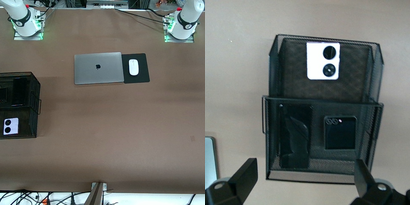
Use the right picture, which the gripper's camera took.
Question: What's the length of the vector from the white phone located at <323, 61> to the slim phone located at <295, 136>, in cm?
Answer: 18.4 centimetres.

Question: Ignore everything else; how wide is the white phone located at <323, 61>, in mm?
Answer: 77 millimetres.

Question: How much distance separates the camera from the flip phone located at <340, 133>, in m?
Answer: 0.368 metres.

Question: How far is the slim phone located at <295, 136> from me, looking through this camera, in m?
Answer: 0.379 metres.

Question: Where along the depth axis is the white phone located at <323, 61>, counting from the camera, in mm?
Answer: 384 millimetres.

